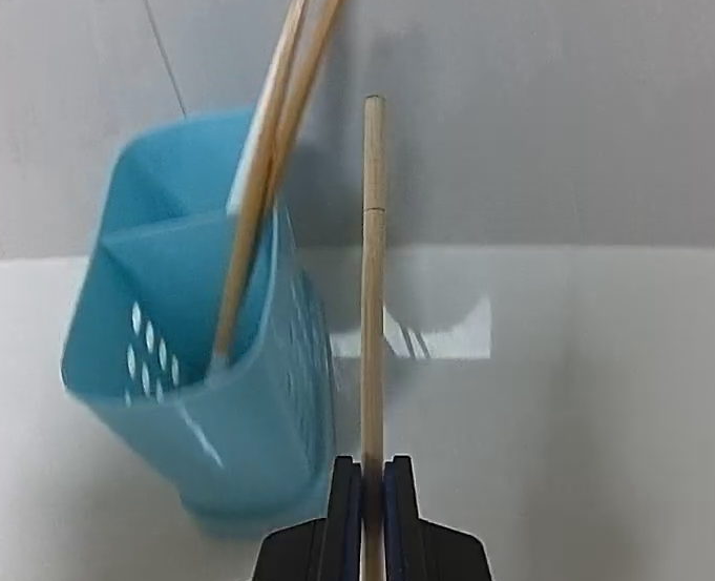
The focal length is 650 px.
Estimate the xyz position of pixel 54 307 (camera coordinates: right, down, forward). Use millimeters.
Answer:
(-214, 10, 424)

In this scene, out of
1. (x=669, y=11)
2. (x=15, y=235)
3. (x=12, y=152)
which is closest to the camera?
(x=669, y=11)

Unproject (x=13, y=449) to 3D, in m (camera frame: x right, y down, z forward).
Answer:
(-0.212, 0.094, 0.351)

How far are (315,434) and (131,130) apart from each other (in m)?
0.202

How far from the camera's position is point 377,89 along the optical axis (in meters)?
0.317

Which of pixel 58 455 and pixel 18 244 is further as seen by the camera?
pixel 18 244

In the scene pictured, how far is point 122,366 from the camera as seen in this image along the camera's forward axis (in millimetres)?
260

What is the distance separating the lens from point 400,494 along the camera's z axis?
107 mm

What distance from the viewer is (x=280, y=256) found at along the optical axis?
0.818ft

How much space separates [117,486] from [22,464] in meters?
0.072

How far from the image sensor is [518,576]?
267 mm

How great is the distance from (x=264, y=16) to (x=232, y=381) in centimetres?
18.3

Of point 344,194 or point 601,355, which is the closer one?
point 601,355

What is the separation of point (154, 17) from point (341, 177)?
0.137 metres

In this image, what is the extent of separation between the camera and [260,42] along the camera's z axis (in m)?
0.303

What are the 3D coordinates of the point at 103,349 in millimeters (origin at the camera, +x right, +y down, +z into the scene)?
(-102, 23, 247)

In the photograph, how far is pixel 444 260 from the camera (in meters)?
0.395

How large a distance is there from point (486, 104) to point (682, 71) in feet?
0.334

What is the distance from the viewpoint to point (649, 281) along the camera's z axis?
1.183ft

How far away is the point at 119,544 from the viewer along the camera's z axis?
0.304 m

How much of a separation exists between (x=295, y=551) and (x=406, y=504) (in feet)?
0.068

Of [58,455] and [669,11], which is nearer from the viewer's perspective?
[669,11]

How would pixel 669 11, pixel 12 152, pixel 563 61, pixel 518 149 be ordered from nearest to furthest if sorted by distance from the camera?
pixel 669 11 → pixel 563 61 → pixel 518 149 → pixel 12 152
